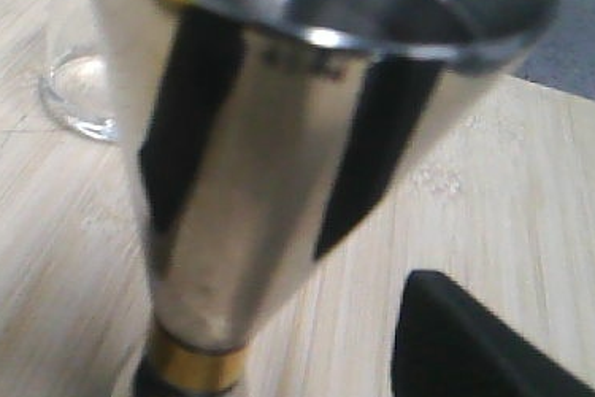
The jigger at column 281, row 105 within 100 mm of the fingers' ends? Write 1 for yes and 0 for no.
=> 1
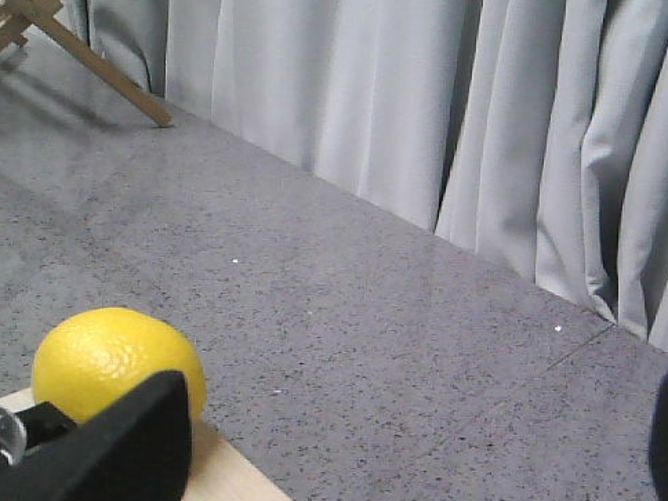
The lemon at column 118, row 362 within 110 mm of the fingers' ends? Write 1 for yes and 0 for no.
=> 0
